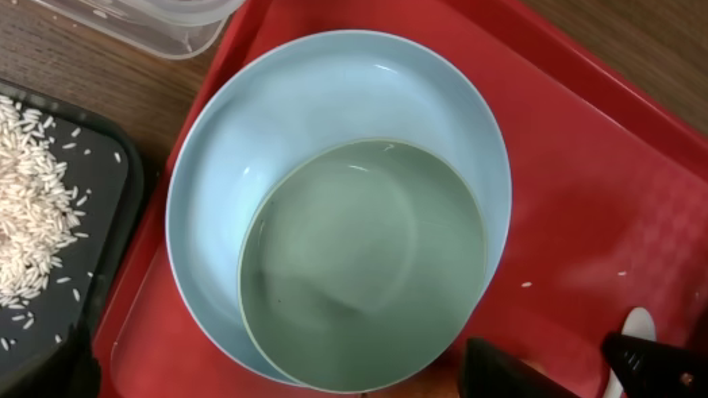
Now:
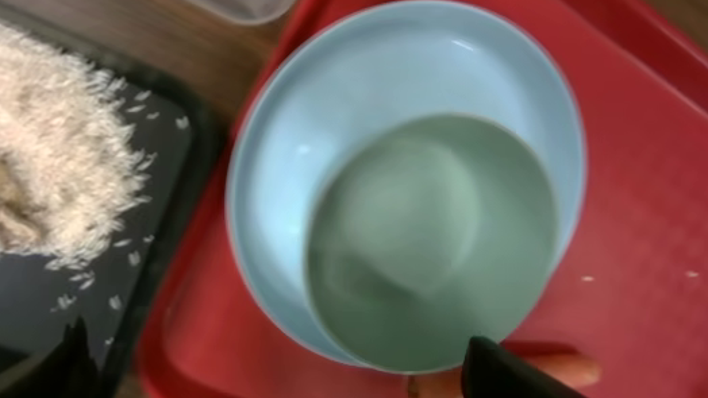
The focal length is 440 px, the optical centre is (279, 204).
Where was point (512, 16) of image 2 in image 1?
[433, 41]
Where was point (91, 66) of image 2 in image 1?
[19, 106]
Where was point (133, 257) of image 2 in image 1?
[76, 292]
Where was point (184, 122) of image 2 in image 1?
[119, 156]
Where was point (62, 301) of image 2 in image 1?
[5, 342]
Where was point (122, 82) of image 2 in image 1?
[51, 121]
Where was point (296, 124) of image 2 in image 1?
[231, 150]
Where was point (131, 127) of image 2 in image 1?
[64, 165]
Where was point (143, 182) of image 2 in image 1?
[81, 218]
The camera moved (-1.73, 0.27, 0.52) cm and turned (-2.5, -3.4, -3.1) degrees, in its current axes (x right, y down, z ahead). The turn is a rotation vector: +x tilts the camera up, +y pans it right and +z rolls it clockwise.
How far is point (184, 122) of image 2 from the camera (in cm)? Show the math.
In image 1: (119, 156)
Lens distortion: small
Corrected for the turn = (119, 156) rotated by (2.5, 3.4, 3.1) degrees = (150, 130)
Shift in x = 150 - 184 = -34 px
Pixels from centre = 150 - 279 = -129 px
Depth = (focal length * move right - pixels from centre * move ahead) / shift = (440 * (-1.73) - (-129) * 0.52) / (-34) = (-761.2 - (-67.08)) / (-34) = -694.12 / (-34) = 20.4 cm
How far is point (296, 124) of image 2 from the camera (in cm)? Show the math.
In image 1: (231, 150)
Lens distortion: small
Corrected for the turn = (231, 150) rotated by (2.5, 3.4, 3.1) degrees = (261, 129)
Shift in x = 261 - 296 = -35 px
Pixels from centre = 261 - 279 = -18 px
Depth = (focal length * move right - pixels from centre * move ahead) / shift = (440 * (-1.73) - (-18) * 0.52) / (-35) = (-761.2 - (-9.36)) / (-35) = -751.84 / (-35) = 21.5 cm
